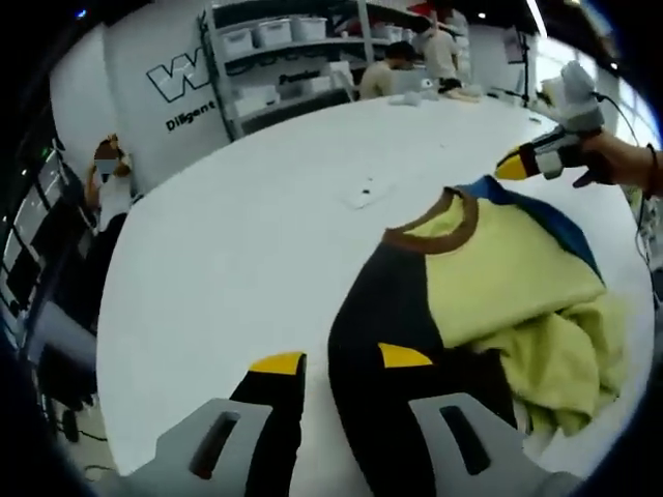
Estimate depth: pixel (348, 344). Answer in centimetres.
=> 13.6 centimetres.
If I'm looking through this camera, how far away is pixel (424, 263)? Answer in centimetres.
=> 18.5 centimetres.
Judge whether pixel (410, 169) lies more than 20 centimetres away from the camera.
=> Yes.
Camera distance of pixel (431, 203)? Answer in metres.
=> 0.251 metres.
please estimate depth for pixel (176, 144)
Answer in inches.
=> 61.8 inches.
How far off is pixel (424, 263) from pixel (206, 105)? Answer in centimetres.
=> 240.8 centimetres.
